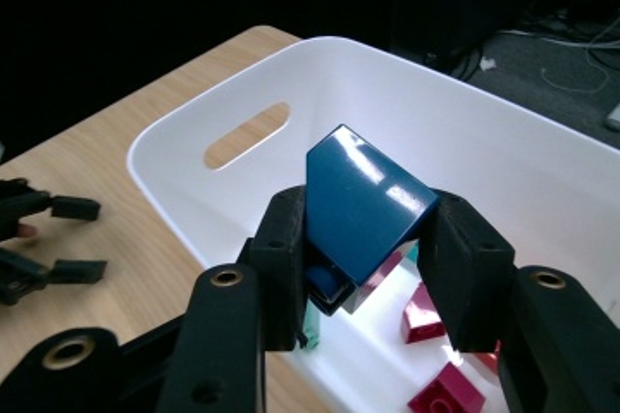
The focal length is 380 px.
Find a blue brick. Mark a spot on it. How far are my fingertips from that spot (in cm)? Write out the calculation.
Where the fingertips would meet: pixel (364, 228), depth ≈ 11.2 cm
Blue brick: pixel (360, 202), depth ≈ 9.4 cm
Ahead = object depth − fingertip depth = 9.4 − 11.2 = -1.8 cm
Right of the fingertips ≈ -0.2 cm
Down from the fingertips ≈ -0.8 cm
Total distance = √(ahead² + right² + down²) = √((-1.8)² + (-0.2)² + (-0.8)²) = 2.0 cm
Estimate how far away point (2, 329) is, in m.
0.321
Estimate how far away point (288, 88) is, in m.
0.294
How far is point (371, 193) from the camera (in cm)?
9.4
